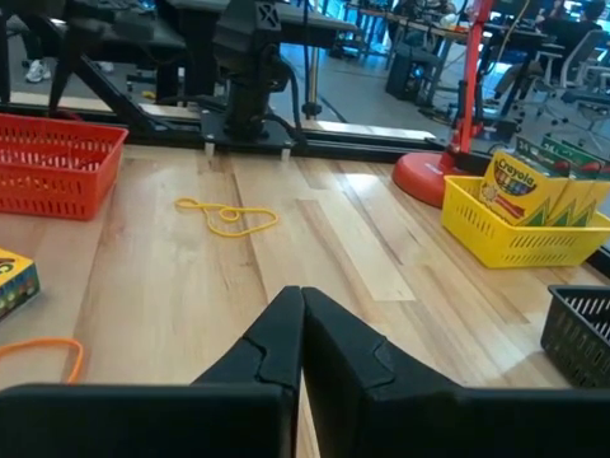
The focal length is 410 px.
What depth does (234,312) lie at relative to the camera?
1.013 ft

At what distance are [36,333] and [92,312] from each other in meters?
0.037

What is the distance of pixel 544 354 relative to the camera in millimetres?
345

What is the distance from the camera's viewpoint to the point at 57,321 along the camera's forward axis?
0.264 metres

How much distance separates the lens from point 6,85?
0.314 meters

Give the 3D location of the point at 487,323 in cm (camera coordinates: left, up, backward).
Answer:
(-15.4, -8.0, -36.4)

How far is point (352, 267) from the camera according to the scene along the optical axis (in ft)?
1.287

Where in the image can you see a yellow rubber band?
(226,218)

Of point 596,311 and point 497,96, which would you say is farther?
point 497,96

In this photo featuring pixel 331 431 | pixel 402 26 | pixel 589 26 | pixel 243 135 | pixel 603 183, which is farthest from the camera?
pixel 402 26

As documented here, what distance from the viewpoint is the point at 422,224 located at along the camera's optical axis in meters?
0.501

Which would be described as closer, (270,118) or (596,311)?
(596,311)

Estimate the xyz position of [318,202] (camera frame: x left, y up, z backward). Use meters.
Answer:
(-0.015, 0.031, -0.496)

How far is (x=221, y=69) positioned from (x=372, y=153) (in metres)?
0.257

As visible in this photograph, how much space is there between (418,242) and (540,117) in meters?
4.088

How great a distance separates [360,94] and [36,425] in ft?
14.131

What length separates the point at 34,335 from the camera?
251 mm

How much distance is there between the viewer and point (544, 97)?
3811mm
